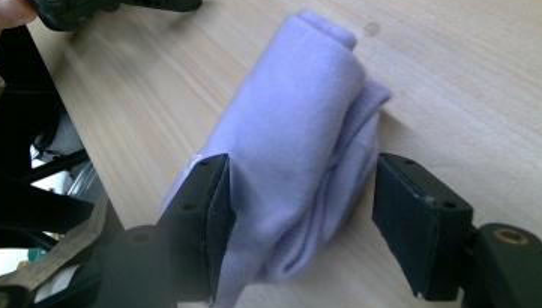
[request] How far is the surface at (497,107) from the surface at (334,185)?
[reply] Approximately 56 millimetres.
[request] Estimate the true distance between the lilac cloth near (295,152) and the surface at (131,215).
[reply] About 118 millimetres, straight-line.
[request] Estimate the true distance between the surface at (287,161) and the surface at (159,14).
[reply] Around 150 millimetres, point to point.
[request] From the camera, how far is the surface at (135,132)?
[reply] Around 193 millimetres.
